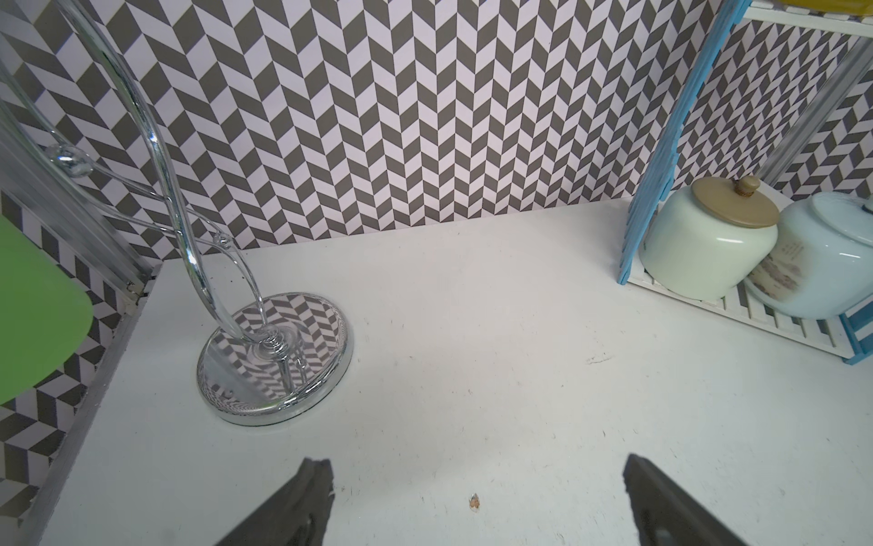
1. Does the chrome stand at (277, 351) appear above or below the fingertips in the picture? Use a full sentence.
The chrome stand at (277, 351) appears above the fingertips in the picture.
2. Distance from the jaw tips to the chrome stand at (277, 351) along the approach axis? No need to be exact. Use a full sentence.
Along the tool axis, the chrome stand at (277, 351) sits beyond the tool tip by 0.20 m.
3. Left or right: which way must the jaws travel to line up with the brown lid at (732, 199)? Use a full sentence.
To center on the brown lid at (732, 199), the arm must translate right.
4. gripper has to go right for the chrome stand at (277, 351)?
no
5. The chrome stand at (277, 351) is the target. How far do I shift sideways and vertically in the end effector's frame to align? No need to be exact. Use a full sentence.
The gripper should go 0.20 m to the left and 0.11 m down.
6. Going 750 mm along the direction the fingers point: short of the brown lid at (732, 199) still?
no
